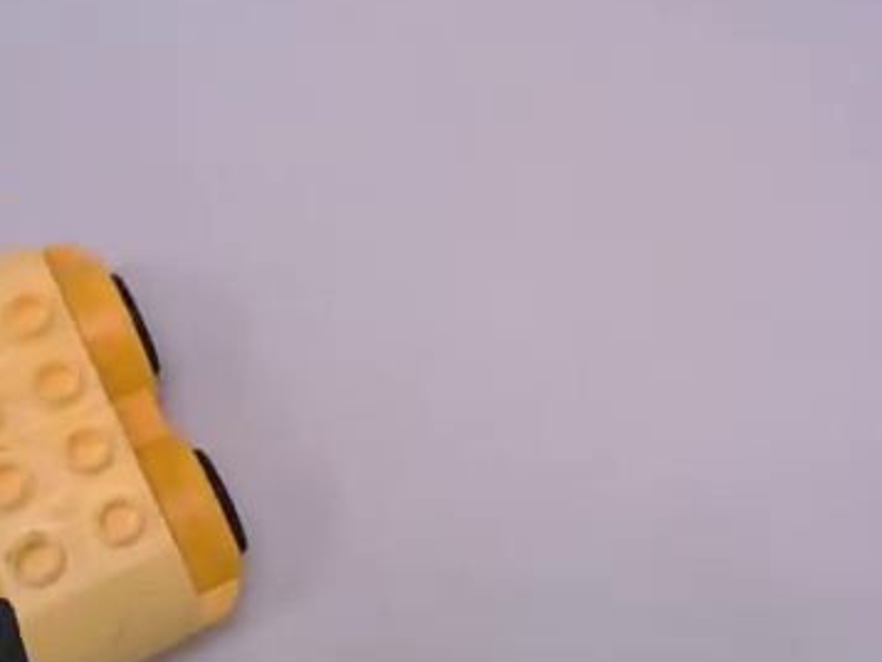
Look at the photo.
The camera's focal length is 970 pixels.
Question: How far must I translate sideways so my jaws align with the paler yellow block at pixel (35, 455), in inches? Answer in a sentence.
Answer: The arm's lateral step to align the jaws with the paler yellow block at pixel (35, 455) is 3.6 in to the left.

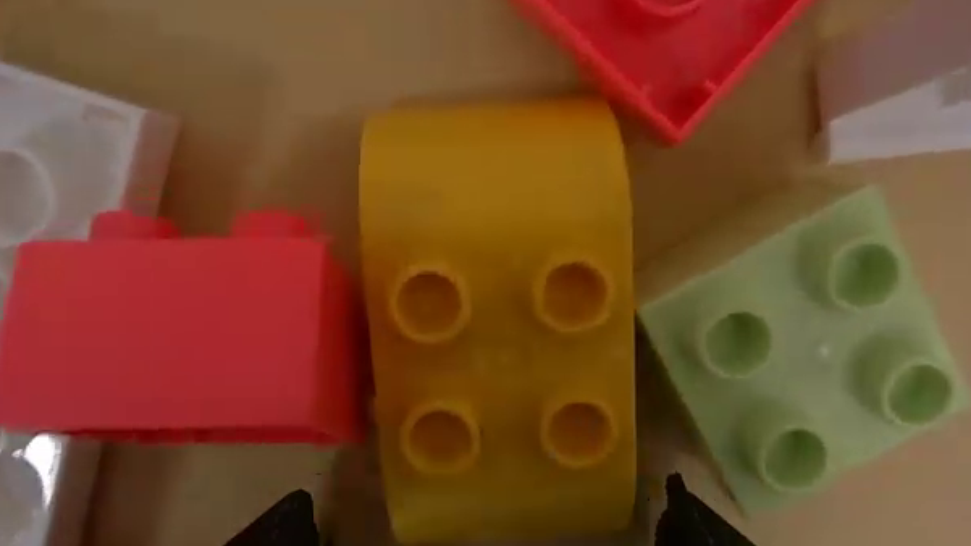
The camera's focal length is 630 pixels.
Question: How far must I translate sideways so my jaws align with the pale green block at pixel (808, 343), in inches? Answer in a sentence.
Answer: The arm's lateral step to align the jaws with the pale green block at pixel (808, 343) is 1.5 in to the right.

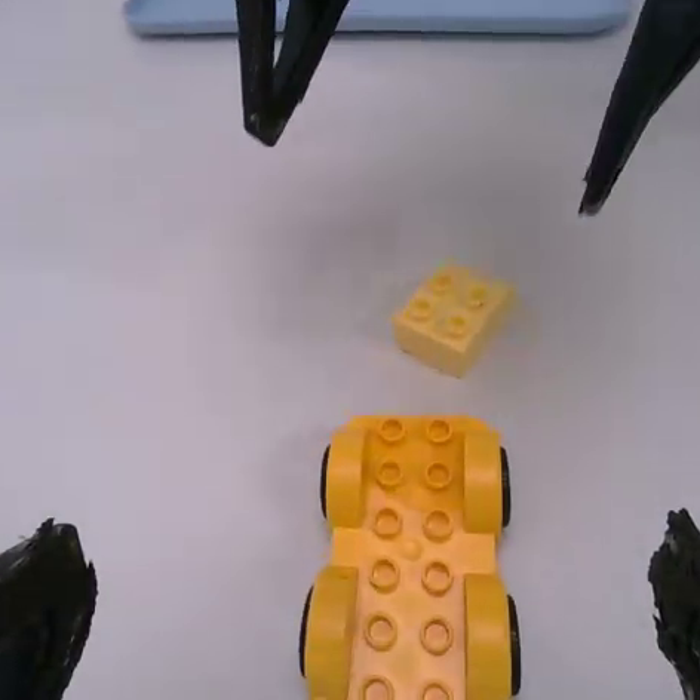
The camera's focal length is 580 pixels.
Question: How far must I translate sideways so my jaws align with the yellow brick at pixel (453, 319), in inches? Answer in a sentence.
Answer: The arm's lateral step to align the jaws with the yellow brick at pixel (453, 319) is 1.4 in to the right.

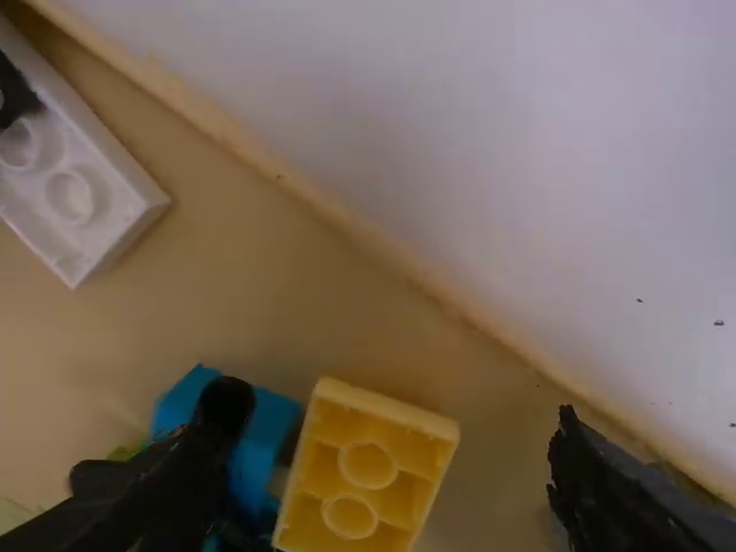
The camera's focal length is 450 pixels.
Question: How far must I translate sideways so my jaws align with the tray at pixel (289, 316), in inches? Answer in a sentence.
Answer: The arm's lateral step to align the jaws with the tray at pixel (289, 316) is 0.9 in to the left.

